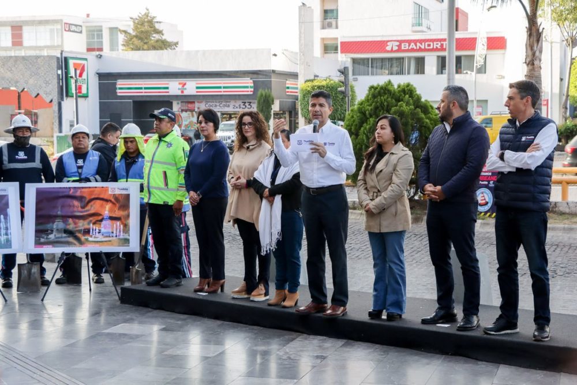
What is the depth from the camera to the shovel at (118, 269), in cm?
905.5
